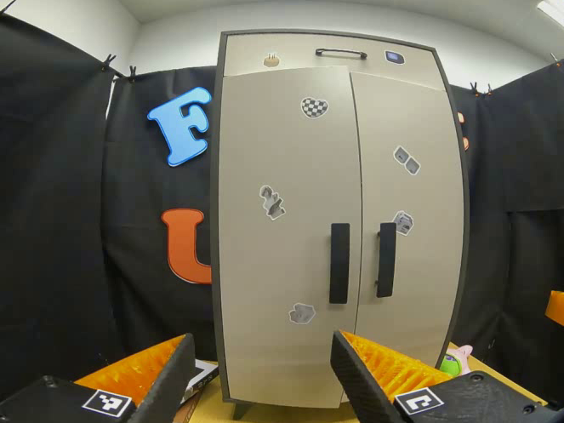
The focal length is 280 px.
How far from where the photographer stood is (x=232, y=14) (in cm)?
134.8

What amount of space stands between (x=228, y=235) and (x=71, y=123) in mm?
795

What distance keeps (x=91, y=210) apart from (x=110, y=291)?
38.0 cm

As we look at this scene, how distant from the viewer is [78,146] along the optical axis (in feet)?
2.453

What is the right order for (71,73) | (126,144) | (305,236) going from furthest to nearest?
1. (126,144)
2. (71,73)
3. (305,236)

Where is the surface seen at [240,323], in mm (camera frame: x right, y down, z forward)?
(-77, 239, 466)

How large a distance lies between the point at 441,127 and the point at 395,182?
18.1 centimetres

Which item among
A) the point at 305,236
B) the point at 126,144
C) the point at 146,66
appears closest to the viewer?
the point at 305,236

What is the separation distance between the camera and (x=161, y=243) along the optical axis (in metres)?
0.948

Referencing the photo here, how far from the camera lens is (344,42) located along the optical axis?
19.38 inches

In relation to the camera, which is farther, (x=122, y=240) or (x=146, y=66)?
(x=146, y=66)

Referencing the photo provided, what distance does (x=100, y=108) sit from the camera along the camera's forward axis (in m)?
0.834

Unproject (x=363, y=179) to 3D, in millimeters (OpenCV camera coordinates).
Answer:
(140, -63, 447)

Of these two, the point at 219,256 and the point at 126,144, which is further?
the point at 126,144

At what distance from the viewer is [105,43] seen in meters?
1.052

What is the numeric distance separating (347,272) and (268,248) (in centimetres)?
14.3

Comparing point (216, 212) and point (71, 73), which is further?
point (71, 73)

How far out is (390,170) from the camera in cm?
44.7

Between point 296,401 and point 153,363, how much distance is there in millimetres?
535

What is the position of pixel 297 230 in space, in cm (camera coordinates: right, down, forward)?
(2.6, 3.5, 45.3)

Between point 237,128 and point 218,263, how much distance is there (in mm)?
279

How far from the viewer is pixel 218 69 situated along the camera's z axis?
1.585 feet

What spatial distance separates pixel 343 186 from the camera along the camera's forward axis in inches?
17.62
